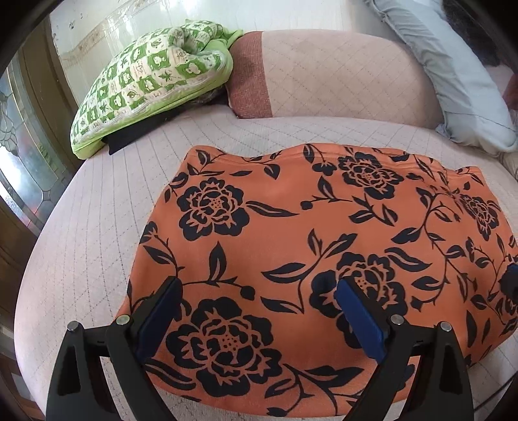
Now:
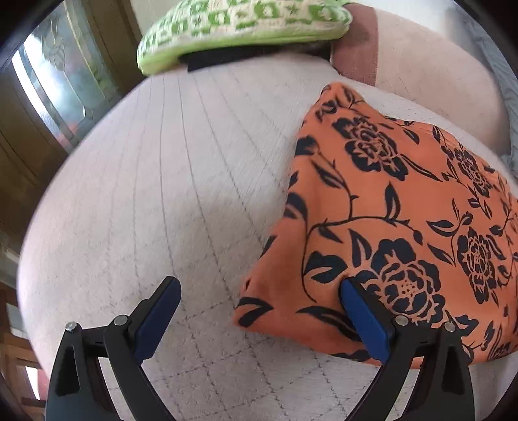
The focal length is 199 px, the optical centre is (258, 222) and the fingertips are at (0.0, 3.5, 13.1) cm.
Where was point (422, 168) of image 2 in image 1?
[271, 209]
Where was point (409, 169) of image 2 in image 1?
[252, 216]
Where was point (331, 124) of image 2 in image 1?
[177, 199]
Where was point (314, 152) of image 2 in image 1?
[151, 236]
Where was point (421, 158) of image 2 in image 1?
[274, 196]
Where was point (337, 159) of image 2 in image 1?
[170, 236]
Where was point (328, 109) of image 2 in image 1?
[177, 184]
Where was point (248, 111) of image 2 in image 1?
[139, 194]
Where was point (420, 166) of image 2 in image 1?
[270, 206]
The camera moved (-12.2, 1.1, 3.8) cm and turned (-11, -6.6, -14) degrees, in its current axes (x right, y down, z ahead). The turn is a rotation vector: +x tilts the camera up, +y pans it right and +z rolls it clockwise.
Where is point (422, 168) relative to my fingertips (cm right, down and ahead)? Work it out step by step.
In image 1: (271, 209)
Lens distortion: too large to triangulate
Depth: about 14.1 cm
Right of the camera: about 16.1 cm
Down from the camera: about -5.2 cm
From the fingertips = (right, down, depth) - fingertips = (16.1, -5.2, 14.1) - (0.0, 3.5, 13.1) = (16.1, -8.7, 1.0) cm
Between the fingers? no
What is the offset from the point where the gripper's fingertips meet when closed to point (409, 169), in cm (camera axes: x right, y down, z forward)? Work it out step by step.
In image 1: (252, 216)
Lens distortion: too large to triangulate
Depth: about 14.2 cm
Right of the camera: about 14.2 cm
Down from the camera: about -4.9 cm
From the fingertips = (right, down, depth) - fingertips = (14.2, -4.9, 14.2) - (0.0, 3.5, 13.1) = (14.2, -8.4, 1.1) cm
Between the fingers? no
